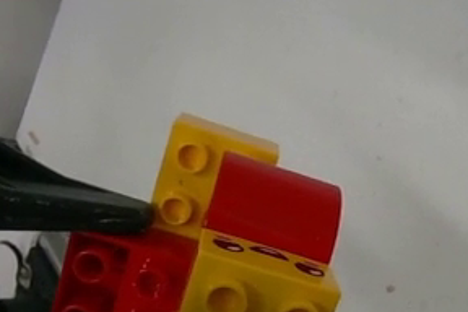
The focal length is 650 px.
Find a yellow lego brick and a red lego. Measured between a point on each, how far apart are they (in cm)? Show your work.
Yellow lego brick: at (257, 306), depth: about 13.4 cm
Red lego: at (272, 207), depth: about 15.7 cm
Difference in the image plane: about 2.2 cm
Depth difference = 15.7 - 13.4 = 2.3 cm
Straight-line distance = sqrt(difference in the image plane^2 + depth difference^2) = sqrt(2.2^2 + 2.3^2) = 3.2 cm
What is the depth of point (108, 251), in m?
0.173
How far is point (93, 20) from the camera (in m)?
0.637
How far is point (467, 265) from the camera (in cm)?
34.3
